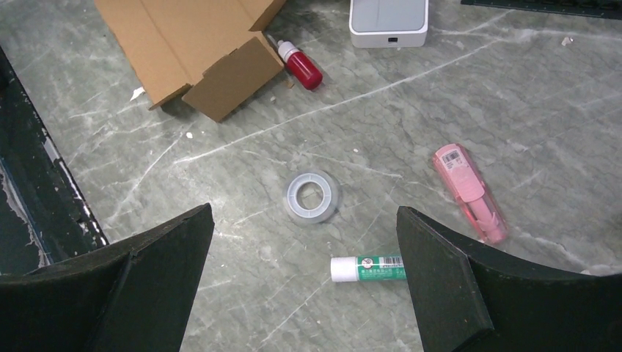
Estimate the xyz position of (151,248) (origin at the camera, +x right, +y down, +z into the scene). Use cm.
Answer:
(-5.0, 2.3, 9.6)

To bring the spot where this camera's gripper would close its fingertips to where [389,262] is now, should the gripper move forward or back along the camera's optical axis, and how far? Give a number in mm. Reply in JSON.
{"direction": "forward", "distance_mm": 101}

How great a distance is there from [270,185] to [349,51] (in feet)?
0.49

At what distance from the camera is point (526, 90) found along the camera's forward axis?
27.2 cm

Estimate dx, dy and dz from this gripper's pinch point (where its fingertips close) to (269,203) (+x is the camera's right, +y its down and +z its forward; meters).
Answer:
(-0.038, 0.008, 0.148)

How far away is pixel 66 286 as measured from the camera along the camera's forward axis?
0.06 metres

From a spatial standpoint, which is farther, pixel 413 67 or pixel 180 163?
pixel 180 163

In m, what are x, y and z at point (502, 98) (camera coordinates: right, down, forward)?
(0.161, -0.066, 0.274)

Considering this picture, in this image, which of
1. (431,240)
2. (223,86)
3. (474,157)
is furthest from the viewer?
(223,86)

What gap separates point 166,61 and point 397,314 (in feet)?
1.01

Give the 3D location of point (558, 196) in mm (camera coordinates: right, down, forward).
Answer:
(194, 17, 252)

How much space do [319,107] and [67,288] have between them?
0.26 m

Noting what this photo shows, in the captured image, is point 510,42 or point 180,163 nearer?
point 510,42

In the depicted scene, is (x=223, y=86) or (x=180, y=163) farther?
(x=180, y=163)

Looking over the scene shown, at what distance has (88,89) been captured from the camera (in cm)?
36.6

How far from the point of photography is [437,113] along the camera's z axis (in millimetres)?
283

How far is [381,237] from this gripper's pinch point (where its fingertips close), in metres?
0.14

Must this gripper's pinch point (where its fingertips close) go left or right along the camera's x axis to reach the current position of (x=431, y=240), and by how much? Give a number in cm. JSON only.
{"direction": "right", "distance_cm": 4.3}

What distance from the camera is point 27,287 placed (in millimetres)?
56

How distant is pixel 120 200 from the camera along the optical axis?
33.0 centimetres

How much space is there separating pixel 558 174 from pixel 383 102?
0.506 feet

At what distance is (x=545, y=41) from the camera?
27.6 centimetres

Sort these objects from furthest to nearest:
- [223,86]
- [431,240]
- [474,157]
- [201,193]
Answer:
[201,193] > [223,86] > [474,157] > [431,240]

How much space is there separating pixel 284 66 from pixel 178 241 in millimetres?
246

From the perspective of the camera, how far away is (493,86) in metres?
0.28

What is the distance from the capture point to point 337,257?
10.88 inches

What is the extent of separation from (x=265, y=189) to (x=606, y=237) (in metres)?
0.28
